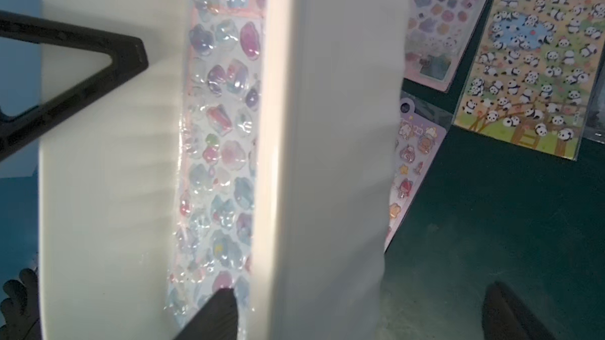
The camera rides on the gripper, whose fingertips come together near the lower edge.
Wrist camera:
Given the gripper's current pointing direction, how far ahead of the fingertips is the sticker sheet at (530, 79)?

Roughly 22.1 cm

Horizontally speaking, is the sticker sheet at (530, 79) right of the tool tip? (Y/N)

Y

